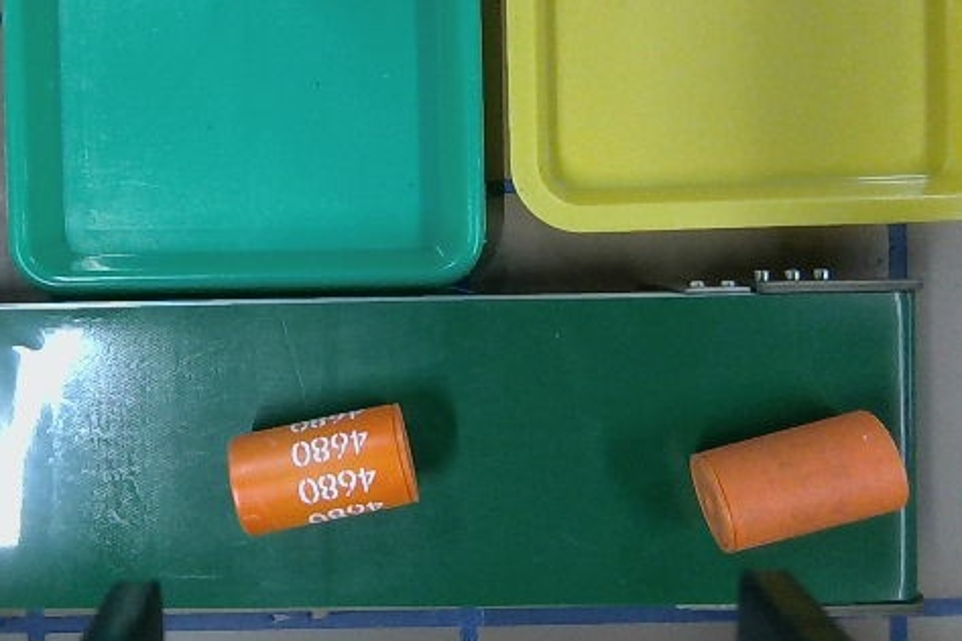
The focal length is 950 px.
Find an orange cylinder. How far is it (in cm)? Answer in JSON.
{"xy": [784, 485], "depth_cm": 43.2}
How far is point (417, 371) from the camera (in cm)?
45.6
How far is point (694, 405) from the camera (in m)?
0.453
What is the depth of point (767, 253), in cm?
51.6
